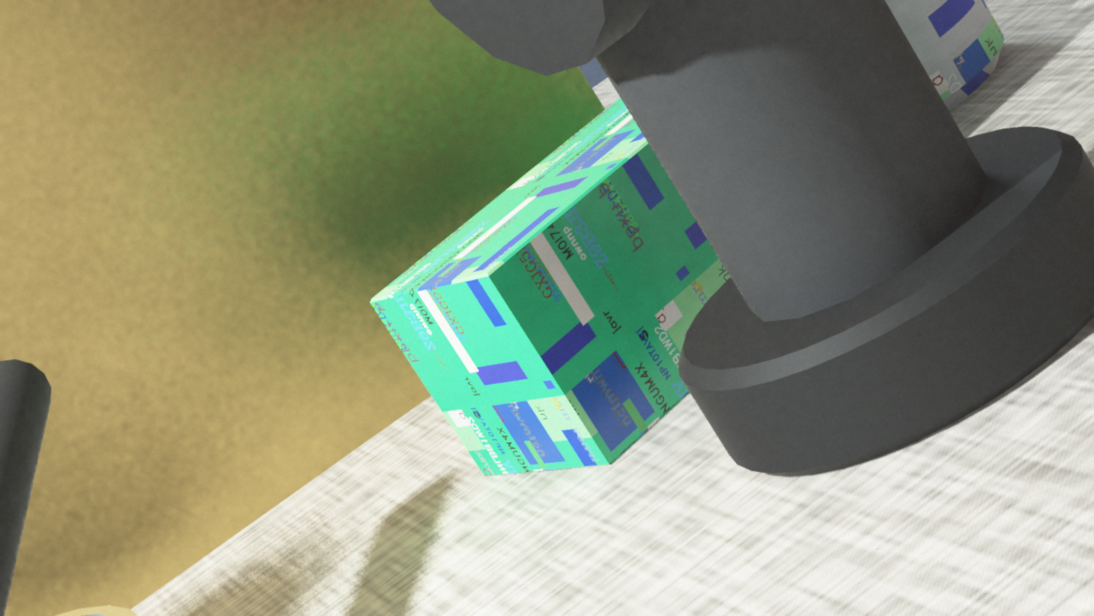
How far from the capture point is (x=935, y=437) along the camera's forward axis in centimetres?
62.7

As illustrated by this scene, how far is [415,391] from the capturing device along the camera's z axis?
941 mm

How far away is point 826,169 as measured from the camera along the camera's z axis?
63.4cm

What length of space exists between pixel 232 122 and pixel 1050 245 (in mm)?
377

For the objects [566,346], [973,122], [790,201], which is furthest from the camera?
[973,122]

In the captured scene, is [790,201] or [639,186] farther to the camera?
[639,186]

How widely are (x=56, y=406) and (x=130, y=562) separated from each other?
0.064m

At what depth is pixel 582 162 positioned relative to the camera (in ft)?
2.617

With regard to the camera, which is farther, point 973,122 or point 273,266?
point 273,266

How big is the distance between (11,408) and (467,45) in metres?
0.290

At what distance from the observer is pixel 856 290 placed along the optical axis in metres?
0.644

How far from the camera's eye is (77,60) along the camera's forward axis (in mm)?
893

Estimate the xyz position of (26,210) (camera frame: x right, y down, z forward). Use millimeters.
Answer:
(-188, -35, 892)

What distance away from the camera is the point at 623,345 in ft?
2.487

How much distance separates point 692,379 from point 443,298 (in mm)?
119

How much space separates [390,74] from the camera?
92.7cm

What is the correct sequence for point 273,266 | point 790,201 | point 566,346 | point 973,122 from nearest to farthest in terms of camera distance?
1. point 790,201
2. point 566,346
3. point 973,122
4. point 273,266

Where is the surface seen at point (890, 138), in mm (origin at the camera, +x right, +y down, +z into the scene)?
(88, -44, 637)

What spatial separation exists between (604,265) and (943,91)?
0.604 ft

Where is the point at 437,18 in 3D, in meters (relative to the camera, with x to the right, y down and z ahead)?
(-0.041, -0.109, 0.931)

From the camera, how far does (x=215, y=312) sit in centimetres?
91.5

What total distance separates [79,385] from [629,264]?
9.61 inches
